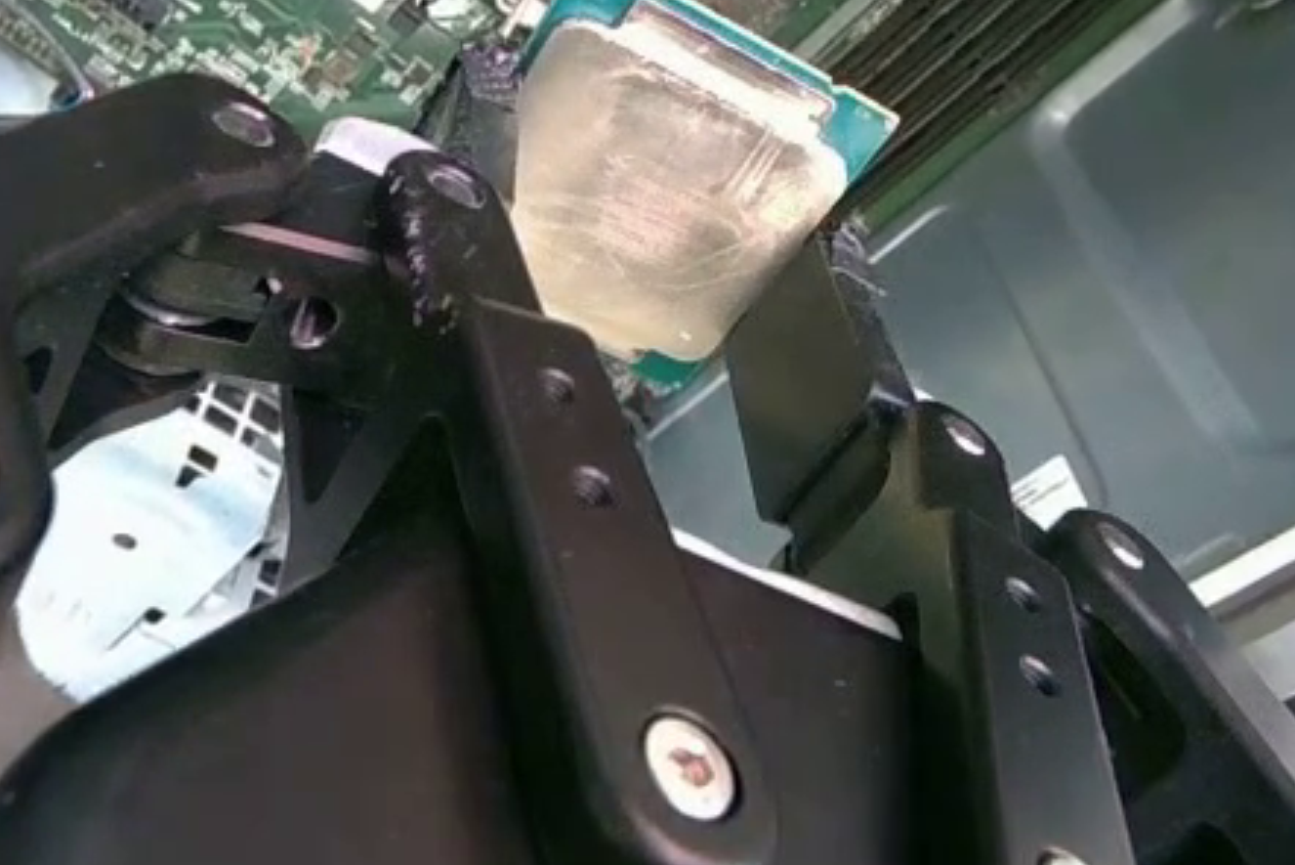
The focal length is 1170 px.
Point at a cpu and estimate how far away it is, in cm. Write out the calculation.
Position in the image: (669, 174)
Edges: (517, 105), (785, 256)
Size in pixels = √((785 - 517)² + (256 - 105)²) = 308 px
Real size ≈ 4.0 cm
Distance = focal length · real size / size in pixels = 1170 · 4.0 / 308 = 15.2 cm
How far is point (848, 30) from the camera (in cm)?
28.8
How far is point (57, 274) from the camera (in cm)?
7.9
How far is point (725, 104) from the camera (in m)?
0.14
